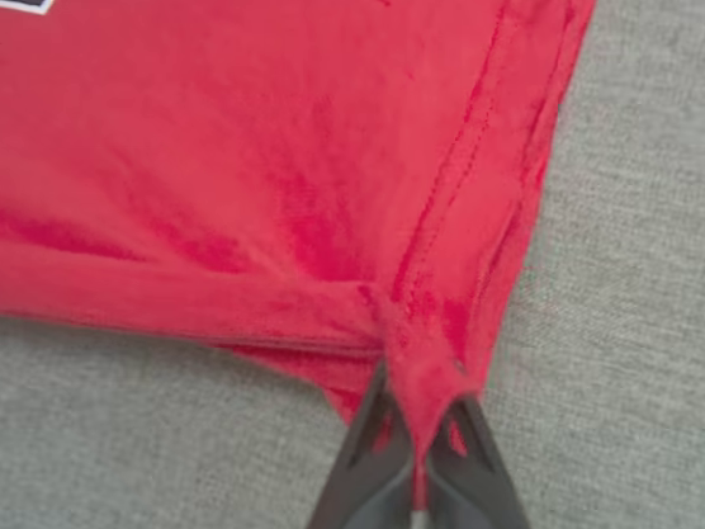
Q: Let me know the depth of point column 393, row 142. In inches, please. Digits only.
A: 5.8
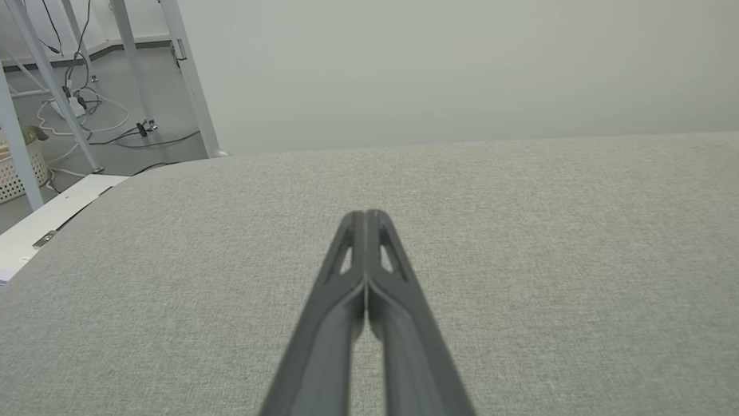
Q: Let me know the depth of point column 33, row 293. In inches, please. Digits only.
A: 12.0
